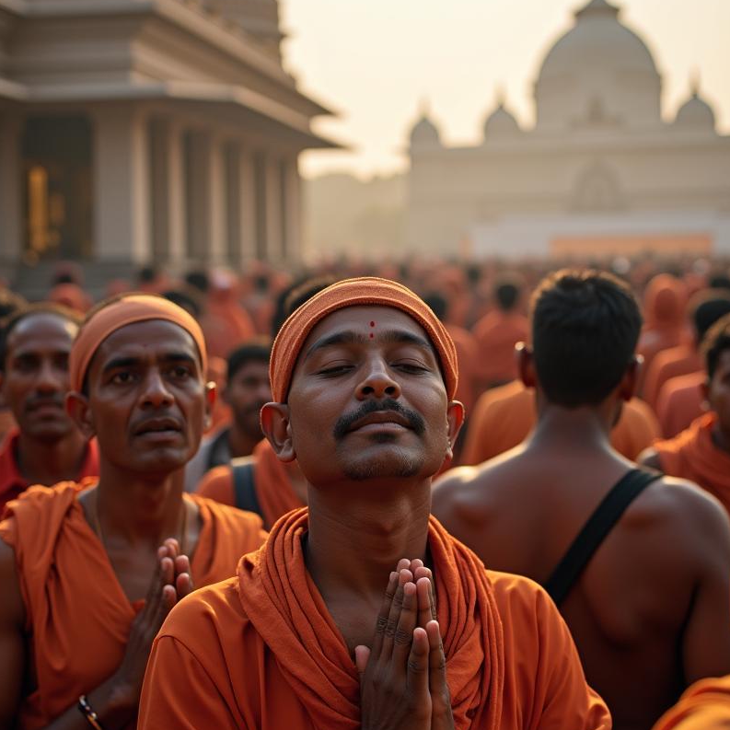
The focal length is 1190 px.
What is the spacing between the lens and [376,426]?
204cm

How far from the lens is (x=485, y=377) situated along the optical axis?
8341mm

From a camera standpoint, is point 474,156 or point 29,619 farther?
point 474,156

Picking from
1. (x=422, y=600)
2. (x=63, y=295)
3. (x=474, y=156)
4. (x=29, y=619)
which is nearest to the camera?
(x=422, y=600)

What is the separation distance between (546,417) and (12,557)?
142 cm

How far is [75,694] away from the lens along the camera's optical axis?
2572mm

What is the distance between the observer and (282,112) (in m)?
27.3

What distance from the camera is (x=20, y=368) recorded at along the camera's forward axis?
12.7 ft

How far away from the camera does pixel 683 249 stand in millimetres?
46936

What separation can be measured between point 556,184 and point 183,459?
59.3m

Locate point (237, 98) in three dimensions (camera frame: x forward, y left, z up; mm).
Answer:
(21579, 2294, 4823)

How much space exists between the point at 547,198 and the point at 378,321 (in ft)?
195

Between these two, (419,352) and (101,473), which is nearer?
(419,352)

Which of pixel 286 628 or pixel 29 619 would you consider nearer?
pixel 286 628

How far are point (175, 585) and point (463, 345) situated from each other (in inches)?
229

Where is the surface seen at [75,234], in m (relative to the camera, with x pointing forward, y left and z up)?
(23.89, 5.77, 2.61)

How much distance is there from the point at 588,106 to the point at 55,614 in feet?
220

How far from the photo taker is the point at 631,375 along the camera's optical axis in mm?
3297

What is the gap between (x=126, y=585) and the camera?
9.05 ft

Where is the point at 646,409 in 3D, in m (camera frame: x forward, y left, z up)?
(5.18, -1.23, -0.19)

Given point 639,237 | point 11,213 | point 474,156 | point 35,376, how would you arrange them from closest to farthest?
point 35,376
point 11,213
point 639,237
point 474,156

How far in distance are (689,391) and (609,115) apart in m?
61.6

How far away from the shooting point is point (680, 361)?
693 cm
